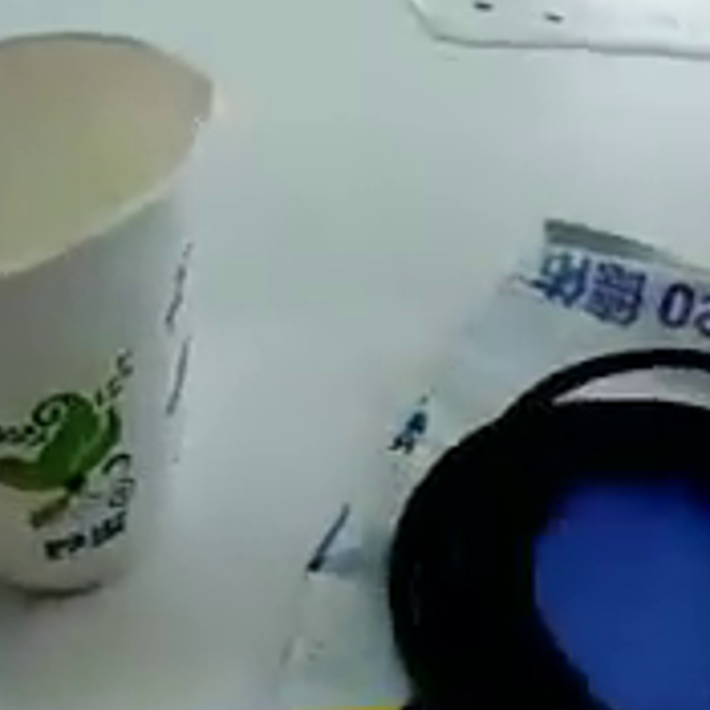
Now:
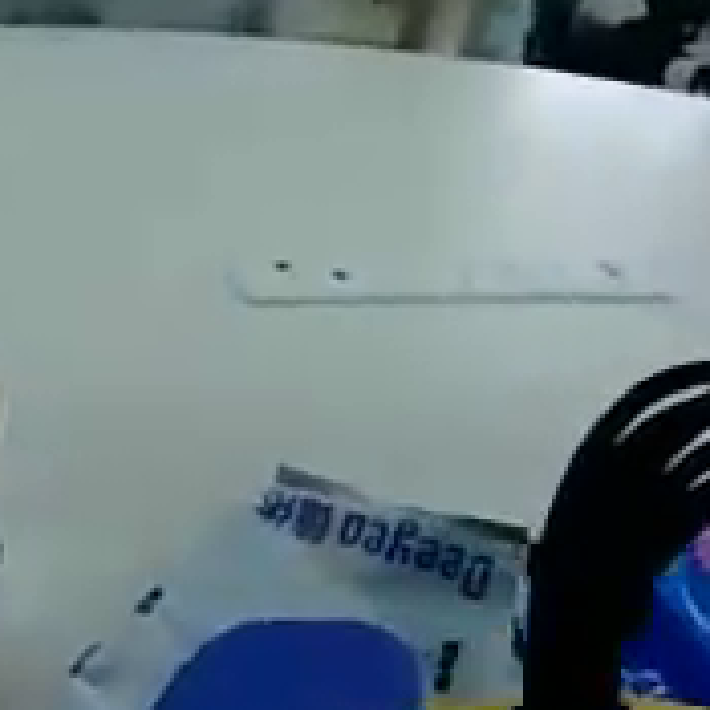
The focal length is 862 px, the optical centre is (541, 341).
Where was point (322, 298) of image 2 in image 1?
[539, 41]
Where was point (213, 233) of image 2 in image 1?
out of view
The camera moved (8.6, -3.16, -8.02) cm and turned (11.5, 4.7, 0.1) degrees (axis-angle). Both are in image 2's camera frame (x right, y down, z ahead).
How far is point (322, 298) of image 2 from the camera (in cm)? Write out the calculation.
In image 1: (539, 41)
Lens distortion: too large to triangulate
Estimated depth ≈ 46.4 cm
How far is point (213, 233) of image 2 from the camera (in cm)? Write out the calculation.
In image 1: out of view, so can't triangulate
Estimated depth ≈ 49.5 cm
